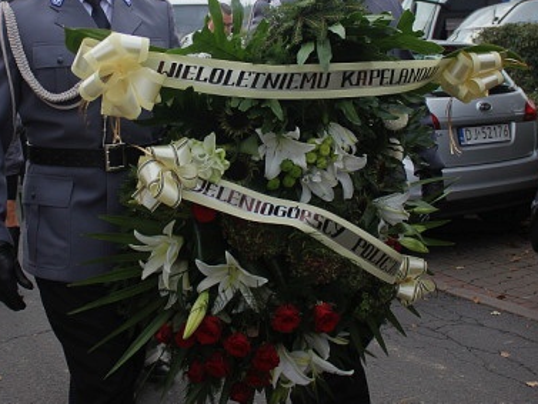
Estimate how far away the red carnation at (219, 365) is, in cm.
219.1
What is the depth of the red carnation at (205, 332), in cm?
214.3
